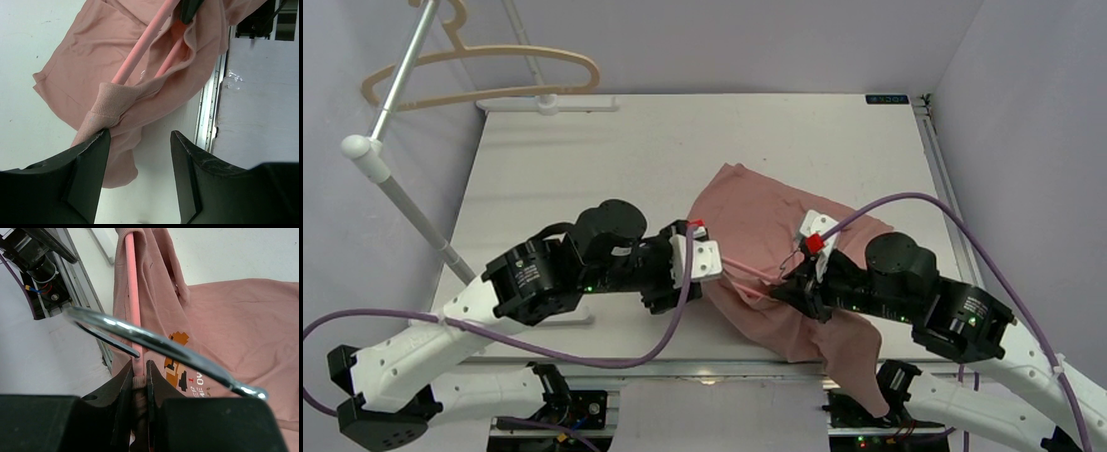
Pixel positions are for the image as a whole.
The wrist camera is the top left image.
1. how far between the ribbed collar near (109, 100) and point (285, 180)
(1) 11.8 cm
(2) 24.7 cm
1
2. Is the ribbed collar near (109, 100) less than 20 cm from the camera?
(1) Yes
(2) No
1
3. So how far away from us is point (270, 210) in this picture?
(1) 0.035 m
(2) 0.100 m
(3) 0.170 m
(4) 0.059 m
1
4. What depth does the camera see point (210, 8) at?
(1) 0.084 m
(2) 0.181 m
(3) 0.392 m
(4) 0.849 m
2
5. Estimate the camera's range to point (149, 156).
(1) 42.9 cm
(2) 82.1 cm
1
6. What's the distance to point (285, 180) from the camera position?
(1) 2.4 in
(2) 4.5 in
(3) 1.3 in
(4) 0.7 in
3
